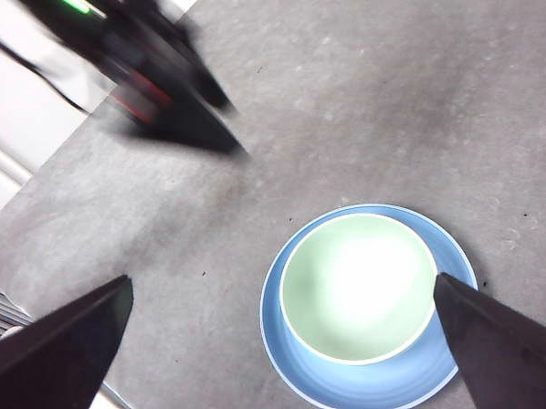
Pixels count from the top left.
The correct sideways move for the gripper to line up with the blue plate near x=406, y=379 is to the right.
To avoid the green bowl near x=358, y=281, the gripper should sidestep left.
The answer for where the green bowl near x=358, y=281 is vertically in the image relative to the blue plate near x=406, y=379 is up.
